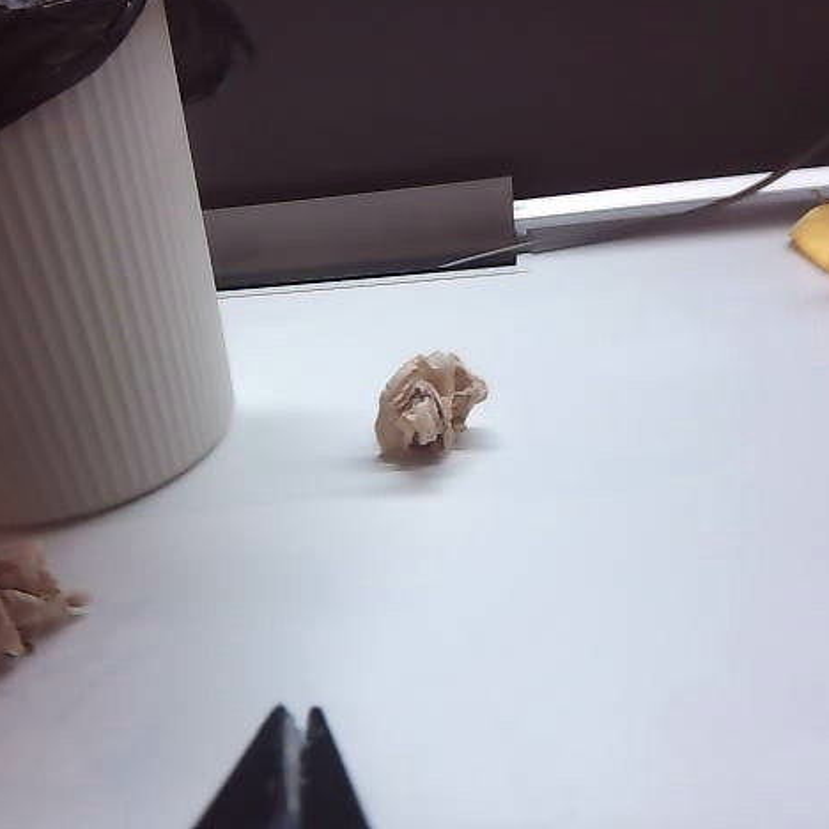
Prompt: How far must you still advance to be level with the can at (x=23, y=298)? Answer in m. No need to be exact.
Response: 0.27 m forward.

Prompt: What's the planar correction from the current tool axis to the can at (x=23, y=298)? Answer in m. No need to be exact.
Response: You'd move 0.15 m left and 0.07 m down.

